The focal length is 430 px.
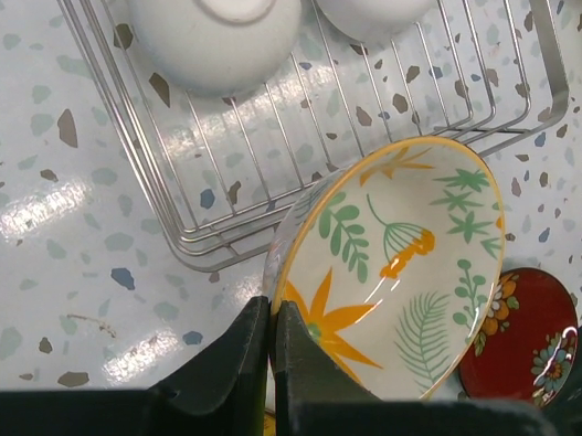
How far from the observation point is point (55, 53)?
314 mm

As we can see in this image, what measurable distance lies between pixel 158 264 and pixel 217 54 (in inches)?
6.49

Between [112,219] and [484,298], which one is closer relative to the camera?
[484,298]

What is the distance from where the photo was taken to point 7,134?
0.31 metres

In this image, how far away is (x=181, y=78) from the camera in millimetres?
295

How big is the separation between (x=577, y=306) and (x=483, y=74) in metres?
0.29

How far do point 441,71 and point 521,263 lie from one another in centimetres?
21.9

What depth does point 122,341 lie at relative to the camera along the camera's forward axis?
0.33 m

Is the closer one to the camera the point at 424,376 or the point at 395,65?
the point at 424,376

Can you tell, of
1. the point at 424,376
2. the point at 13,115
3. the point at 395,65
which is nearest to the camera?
the point at 424,376

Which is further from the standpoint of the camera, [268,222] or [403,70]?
[403,70]

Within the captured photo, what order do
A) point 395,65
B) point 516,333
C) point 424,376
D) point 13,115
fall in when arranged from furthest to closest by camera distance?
point 516,333
point 395,65
point 13,115
point 424,376

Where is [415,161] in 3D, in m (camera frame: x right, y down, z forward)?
(0.050, -0.023, 0.174)

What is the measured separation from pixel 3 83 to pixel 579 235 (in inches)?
22.33

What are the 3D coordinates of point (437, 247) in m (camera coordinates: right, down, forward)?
(0.070, 0.014, 0.204)

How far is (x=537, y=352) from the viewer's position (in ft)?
1.49

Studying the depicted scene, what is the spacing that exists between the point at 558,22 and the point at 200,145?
0.40m

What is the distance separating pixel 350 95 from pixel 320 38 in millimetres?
55

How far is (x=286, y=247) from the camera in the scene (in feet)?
0.47

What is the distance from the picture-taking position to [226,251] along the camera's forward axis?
35.8 centimetres

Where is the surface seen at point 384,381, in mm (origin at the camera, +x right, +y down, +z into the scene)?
(43, 75, 193)

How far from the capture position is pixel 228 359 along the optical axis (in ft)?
0.29

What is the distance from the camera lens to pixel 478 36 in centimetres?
42.6
